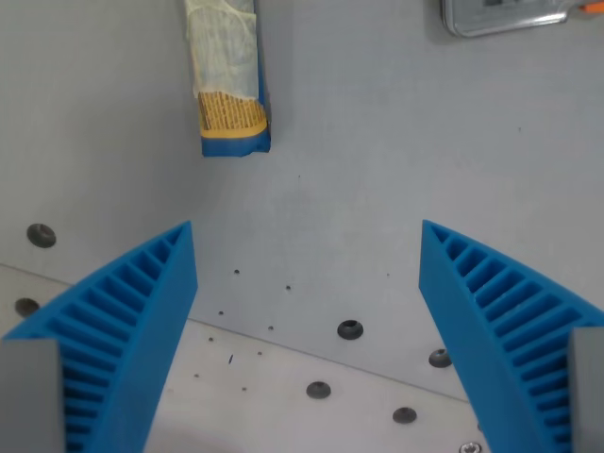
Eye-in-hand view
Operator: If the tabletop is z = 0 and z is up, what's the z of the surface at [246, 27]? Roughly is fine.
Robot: 1 inch
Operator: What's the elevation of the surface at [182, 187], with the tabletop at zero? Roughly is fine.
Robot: 0 inches
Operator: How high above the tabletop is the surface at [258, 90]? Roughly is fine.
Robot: 1 inch
